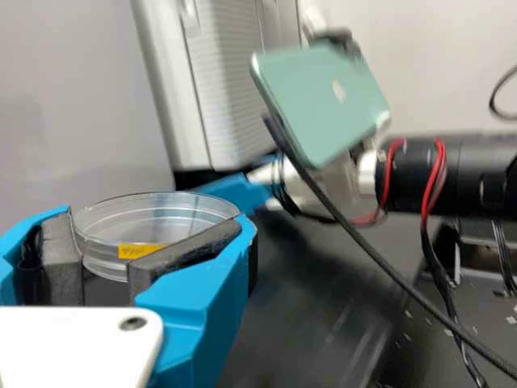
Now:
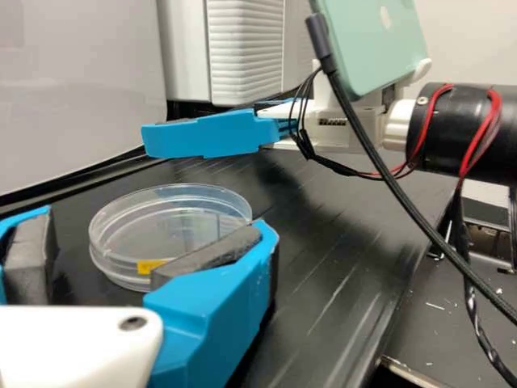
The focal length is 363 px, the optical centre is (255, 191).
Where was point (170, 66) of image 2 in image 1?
[172, 142]
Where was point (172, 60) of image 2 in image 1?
[173, 136]
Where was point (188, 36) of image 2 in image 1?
[184, 114]
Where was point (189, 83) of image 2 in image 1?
[190, 154]
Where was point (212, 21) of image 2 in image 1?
[203, 99]
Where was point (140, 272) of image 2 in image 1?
hidden
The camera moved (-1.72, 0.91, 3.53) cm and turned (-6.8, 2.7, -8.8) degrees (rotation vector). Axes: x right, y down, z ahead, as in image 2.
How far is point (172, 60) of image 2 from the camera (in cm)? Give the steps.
Match in image 1: (173, 136)
Lens distortion: small
Corrected for the turn = (173, 136) rotated by (6.8, -2.7, 8.8) degrees = (165, 76)
Shift in y = 76 - 60 = 16 px
Pixels from centre = 76 - 191 = -115 px
Depth = (focal length * move down - pixels from centre * move ahead) / shift = (363 * 0.91 - (-115) * 3.53) / 16 = (330.33 - (-405.95)) / 16 = 736.28 / 16 = 46.0 cm
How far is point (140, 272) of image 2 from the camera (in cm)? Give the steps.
Match in image 1: hidden, so can't triangulate
Estimated depth: about 18.4 cm
